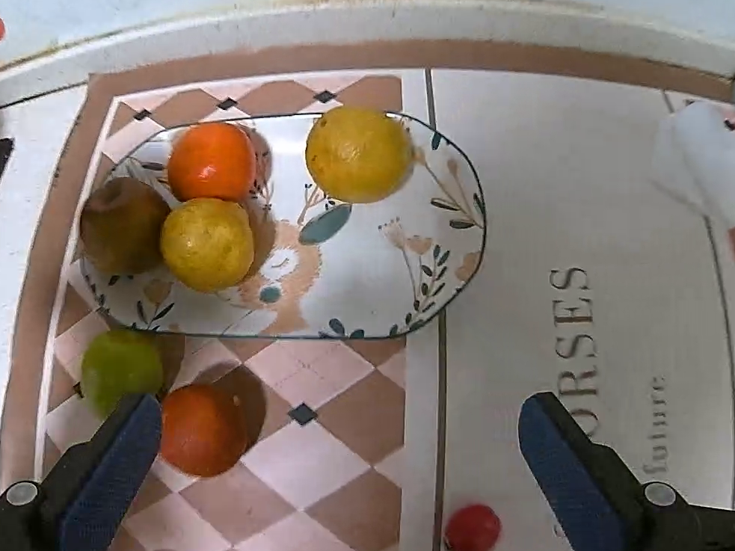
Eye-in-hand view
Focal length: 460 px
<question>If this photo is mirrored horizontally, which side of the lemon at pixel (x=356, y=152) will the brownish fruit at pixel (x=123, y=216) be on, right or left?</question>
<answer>right</answer>
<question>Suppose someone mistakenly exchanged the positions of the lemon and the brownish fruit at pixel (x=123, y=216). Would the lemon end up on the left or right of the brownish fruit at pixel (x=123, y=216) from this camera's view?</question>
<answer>left</answer>
